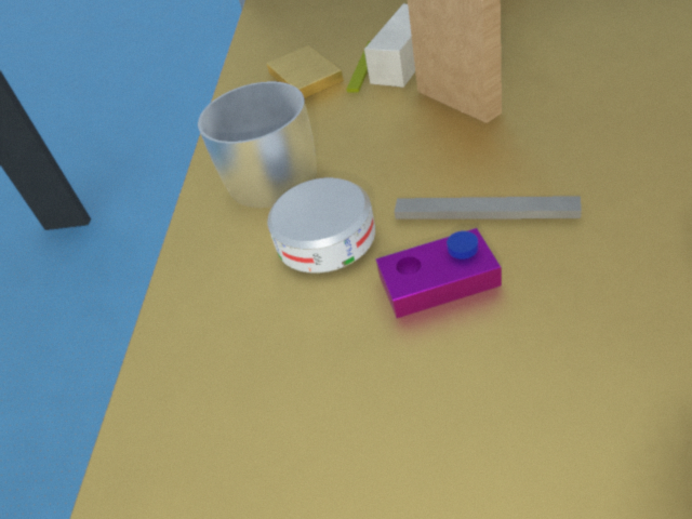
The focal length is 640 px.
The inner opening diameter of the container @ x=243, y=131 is 91 mm.
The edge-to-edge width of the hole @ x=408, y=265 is 19 mm.
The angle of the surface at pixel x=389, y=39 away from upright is 90 degrees.
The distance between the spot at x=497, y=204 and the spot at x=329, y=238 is 142 mm.
